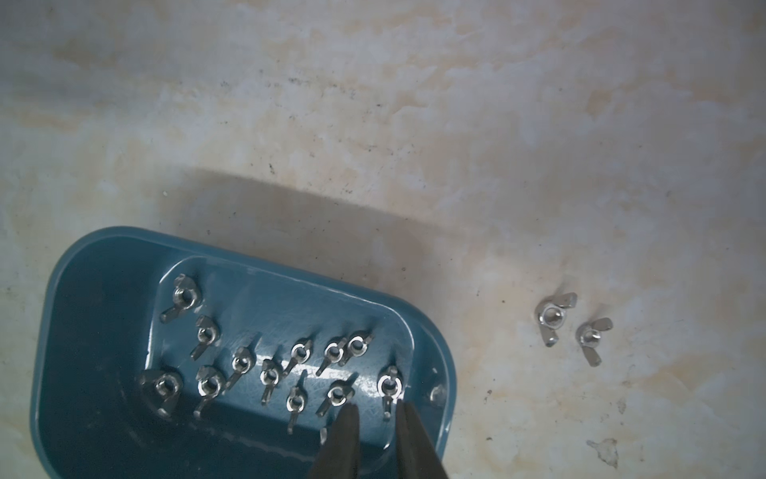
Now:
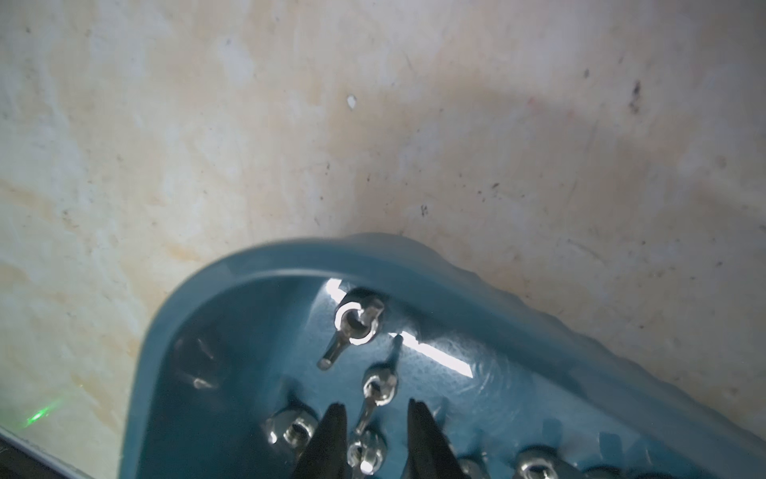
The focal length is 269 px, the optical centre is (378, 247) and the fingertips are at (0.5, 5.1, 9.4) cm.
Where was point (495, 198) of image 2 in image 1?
[236, 218]
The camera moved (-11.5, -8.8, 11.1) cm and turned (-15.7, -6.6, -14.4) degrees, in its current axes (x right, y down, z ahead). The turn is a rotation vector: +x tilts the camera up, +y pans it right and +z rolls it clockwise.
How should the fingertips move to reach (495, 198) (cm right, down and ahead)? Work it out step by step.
Match in image 1: (236, 218)
Lens distortion: small
With the camera's turn undone = (236, 218) rotated by (15.7, 6.6, 14.4) degrees = (284, 111)
Parallax in x = 284 − 495 = -211 px
Pixels from centre = 284 − 378 = -94 px
Depth = (focal length × move right − pixels from centre × move ahead) / parallax = (269 × (-11.5) − (-94) × 11.1) / (-211) = (-3093.5 − (-1043.4)) / (-211) = -2050.1 / (-211) = 9.7 cm
Right of the camera = (x − centre x) × depth / focal length = (495 − 378) × 9.7 / 269 = 4.2 cm
Down from the camera = (y − centre y) × depth / focal length = (198 − 247) × 9.7 / 269 = -1.8 cm
From the fingertips = (right, down, depth) − fingertips = (4.2, -1.8, 9.7) − (0.5, 5.1, 9.4) = (3.7, -6.9, 0.3) cm
Between the fingers? no
